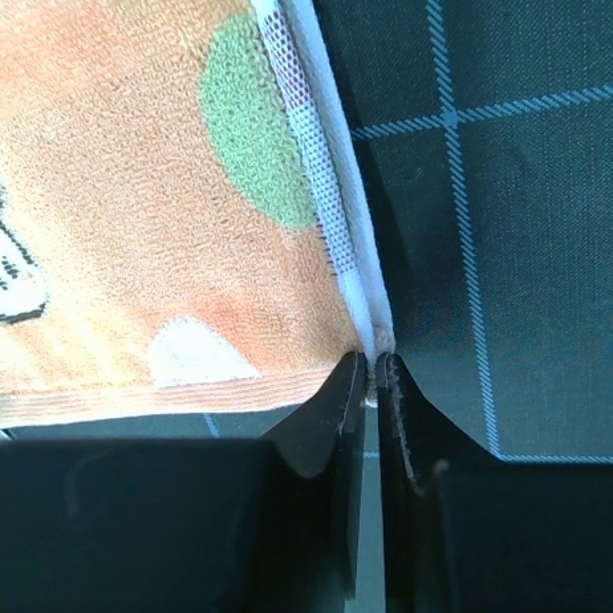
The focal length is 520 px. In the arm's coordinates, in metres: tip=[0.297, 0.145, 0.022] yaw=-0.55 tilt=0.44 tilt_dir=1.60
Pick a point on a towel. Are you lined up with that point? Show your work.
Towel: pixel (158, 259)
Spot straight below the gripper: (370, 368)
Error right in the image: about -0.068 m
Error up in the image: about 0.024 m
Image right, in the arm's axes = (cos(yaw), sin(yaw)) = (cos(-0.55), sin(-0.55)) = (0.853, -0.523)
Image up, in the arm's axes = (-sin(yaw), cos(yaw)) = (0.523, 0.853)
Move = error right * image right + error up * image up = -0.068 * (0.853, -0.523) + 0.024 * (0.523, 0.853) = (-0.045, 0.056) m
Goal = tip + move = (0.297, 0.145) + (-0.045, 0.056) = (0.252, 0.201) m
Distance to move = sqrt((-0.045)^2 + 0.056^2) = 0.072 m
Lined up (within 0.02 m)? 0.072 >= 0.02, so no
